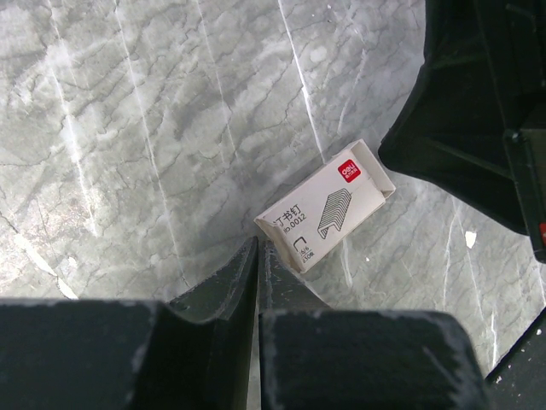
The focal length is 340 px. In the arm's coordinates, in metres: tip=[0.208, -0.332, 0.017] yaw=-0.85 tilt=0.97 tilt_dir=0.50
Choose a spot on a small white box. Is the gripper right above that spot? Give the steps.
Small white box: at (321, 211)
Spot straight below the gripper: (255, 246)
Gap right in the image ≈ 0.024 m
Gap up in the image ≈ 0.016 m
Image right, in the arm's axes = (cos(yaw), sin(yaw)) = (cos(-0.85), sin(-0.85)) = (0.660, -0.751)
Image up, in the arm's axes = (-sin(yaw), cos(yaw)) = (0.751, 0.660)
Move = gap right × image right + gap up × image up = 0.024 × (0.660, -0.751) + 0.016 × (0.751, 0.660) = (0.028, -0.007) m
New position = tip + move = (0.208, -0.332) + (0.028, -0.007) = (0.236, -0.339) m
Length of the move = √(0.028² + (-0.007)²) = 0.029 m
Lined up (within 0.02 m)? 0.029 ≥ 0.02, so no
